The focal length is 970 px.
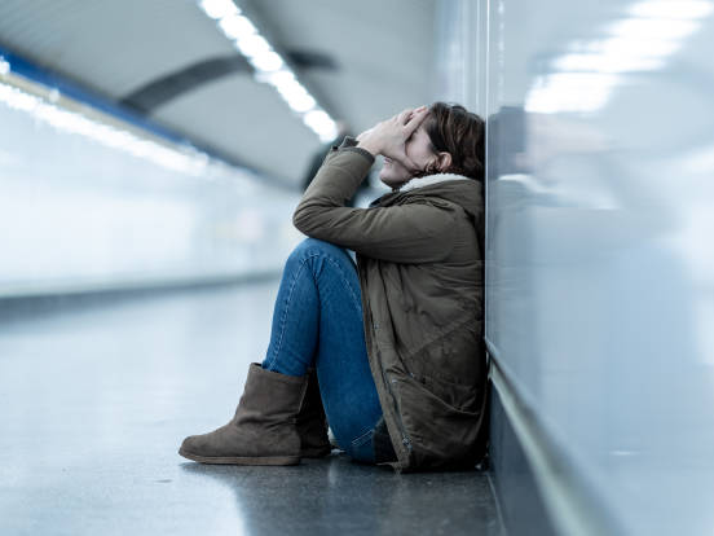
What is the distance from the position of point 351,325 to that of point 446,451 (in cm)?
52

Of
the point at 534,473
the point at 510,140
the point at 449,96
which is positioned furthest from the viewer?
the point at 449,96

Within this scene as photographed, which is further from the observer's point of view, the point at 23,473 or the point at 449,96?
the point at 449,96

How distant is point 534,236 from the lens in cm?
201

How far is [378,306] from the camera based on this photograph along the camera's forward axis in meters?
3.18

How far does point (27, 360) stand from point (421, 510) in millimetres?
5790

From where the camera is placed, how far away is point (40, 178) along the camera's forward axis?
15.8m

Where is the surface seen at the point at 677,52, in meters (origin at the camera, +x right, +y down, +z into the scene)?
(0.31, -0.21, 0.93)

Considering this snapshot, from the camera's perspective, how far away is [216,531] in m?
2.56

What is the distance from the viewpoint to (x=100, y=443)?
158 inches

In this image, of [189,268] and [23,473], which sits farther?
[189,268]

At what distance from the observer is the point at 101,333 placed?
10.9m

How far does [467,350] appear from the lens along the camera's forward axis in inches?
128

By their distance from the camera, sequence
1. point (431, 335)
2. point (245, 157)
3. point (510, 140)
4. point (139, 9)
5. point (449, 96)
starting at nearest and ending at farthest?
1. point (510, 140)
2. point (431, 335)
3. point (449, 96)
4. point (139, 9)
5. point (245, 157)

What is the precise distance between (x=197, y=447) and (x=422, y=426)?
2.88ft

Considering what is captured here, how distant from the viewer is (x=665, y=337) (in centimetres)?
100

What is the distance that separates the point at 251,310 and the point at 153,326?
372cm

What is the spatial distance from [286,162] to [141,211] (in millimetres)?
15932

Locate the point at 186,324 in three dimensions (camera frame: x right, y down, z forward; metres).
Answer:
(-2.14, 0.71, 12.20)

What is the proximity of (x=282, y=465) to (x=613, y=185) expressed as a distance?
2.44m

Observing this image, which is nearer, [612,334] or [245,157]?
[612,334]

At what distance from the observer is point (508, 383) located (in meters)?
2.59

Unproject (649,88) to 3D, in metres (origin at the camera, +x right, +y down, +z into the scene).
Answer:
(0.31, -0.19, 1.02)
